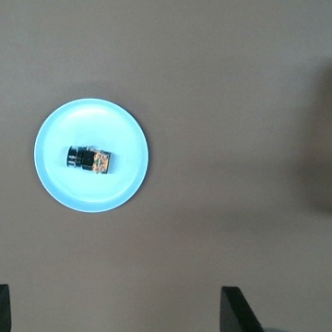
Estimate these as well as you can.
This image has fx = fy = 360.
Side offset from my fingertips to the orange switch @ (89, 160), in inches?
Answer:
I'd say 2.6 in to the left.
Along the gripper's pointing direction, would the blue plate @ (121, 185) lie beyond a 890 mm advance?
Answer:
no
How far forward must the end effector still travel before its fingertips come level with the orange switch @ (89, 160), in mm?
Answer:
409 mm or so.
